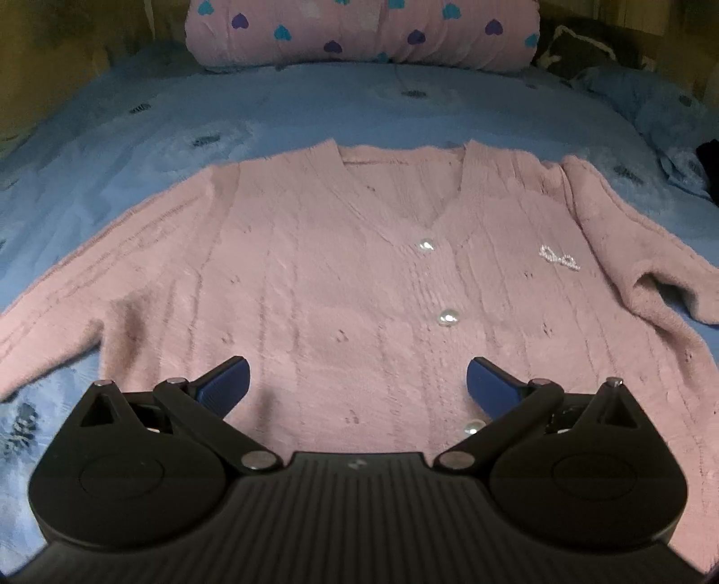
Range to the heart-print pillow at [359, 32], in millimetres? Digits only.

587

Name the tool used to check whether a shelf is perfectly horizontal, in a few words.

A spirit level

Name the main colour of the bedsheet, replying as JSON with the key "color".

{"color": "blue"}

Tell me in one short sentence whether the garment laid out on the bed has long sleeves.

Yes, the garment has long sleeves.

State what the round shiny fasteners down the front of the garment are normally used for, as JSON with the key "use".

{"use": "fastening the front of the garment closed"}

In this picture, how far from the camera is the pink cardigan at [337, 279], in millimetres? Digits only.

221

